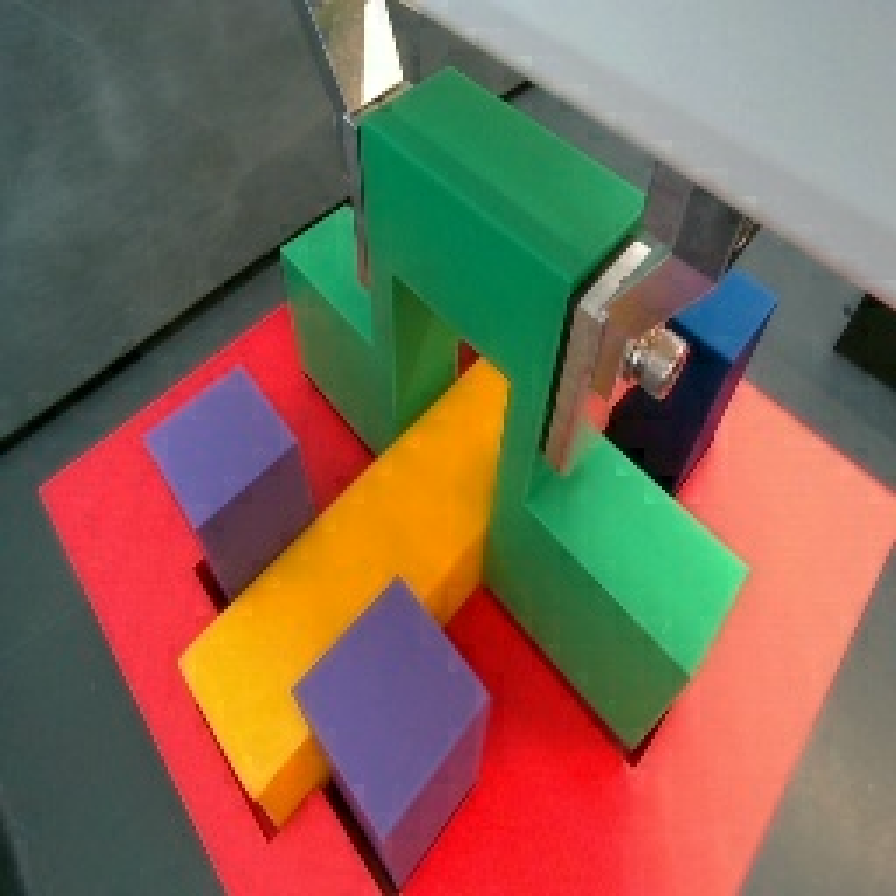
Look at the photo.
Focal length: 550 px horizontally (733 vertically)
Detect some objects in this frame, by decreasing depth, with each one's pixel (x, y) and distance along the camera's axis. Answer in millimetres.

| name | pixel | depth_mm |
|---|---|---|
| blue block | [670, 439] | 187 |
| yellow block | [418, 512] | 166 |
| red board | [554, 806] | 154 |
| purple block | [229, 460] | 142 |
| purple block | [397, 712] | 112 |

